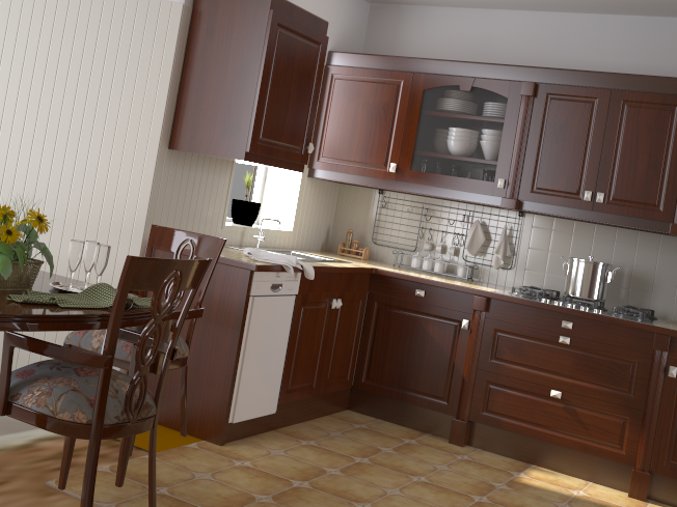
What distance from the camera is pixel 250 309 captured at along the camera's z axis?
4111mm

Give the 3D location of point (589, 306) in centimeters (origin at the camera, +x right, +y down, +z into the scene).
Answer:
(128, 27, 481)

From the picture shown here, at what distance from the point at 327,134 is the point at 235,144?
1.39m

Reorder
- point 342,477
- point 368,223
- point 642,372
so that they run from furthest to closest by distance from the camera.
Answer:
point 368,223
point 642,372
point 342,477

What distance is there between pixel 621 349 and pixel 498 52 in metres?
1.94

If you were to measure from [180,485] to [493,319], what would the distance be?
6.58 ft

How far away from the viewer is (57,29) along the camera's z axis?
13.6ft

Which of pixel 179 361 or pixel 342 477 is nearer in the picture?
pixel 179 361

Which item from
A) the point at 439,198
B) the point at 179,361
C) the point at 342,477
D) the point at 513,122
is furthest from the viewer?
the point at 439,198

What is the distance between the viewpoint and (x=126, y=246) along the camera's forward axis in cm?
426

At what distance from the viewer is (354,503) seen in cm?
367

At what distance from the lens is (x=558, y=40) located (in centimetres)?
530

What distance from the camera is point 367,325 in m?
5.17

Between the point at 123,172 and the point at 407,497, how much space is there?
191 centimetres

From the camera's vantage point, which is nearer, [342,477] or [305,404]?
[342,477]

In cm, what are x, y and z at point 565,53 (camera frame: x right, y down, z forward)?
(131, -116, 528)

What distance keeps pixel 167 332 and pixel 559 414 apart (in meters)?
2.35

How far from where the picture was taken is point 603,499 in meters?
4.38

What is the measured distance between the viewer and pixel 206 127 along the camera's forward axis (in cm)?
421

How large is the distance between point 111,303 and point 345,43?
3.52 meters

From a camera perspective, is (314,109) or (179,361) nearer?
(179,361)

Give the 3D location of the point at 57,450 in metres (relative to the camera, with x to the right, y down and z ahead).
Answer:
(-1.11, 0.77, 3.67)

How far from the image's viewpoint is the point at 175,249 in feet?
11.4
